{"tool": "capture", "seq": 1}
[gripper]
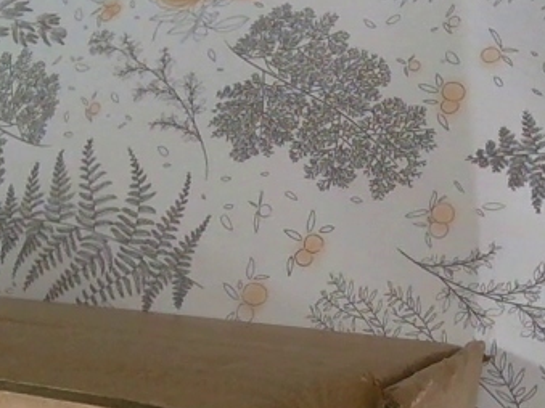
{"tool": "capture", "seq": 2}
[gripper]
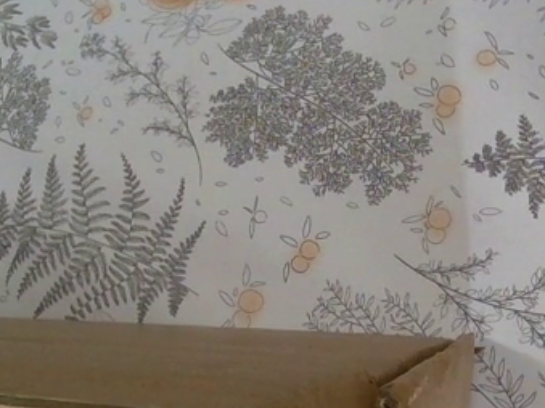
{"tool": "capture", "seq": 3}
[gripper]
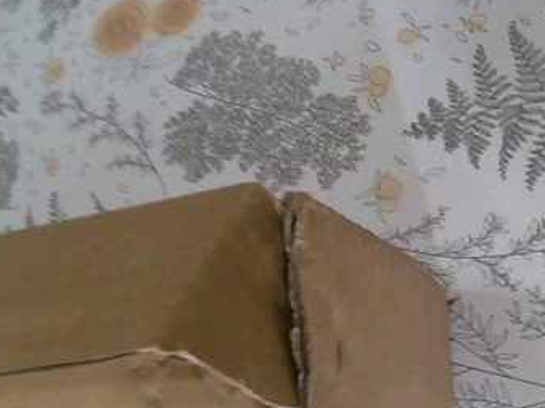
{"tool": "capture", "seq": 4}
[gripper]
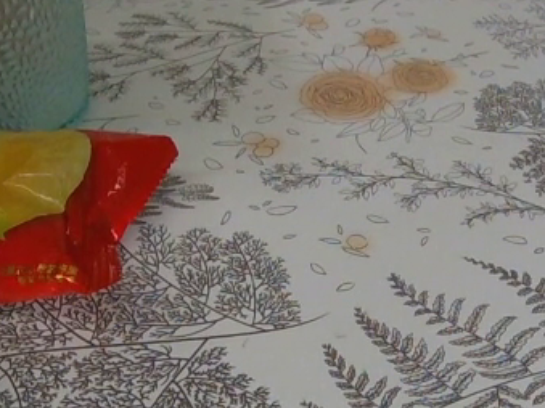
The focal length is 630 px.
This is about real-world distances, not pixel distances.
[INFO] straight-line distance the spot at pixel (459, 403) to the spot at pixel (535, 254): 0.07 m
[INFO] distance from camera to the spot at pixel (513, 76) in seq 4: 0.30 m
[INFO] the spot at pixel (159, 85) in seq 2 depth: 0.36 m
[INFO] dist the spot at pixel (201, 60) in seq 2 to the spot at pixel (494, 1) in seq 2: 0.15 m
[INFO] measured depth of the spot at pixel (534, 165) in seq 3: 0.26 m
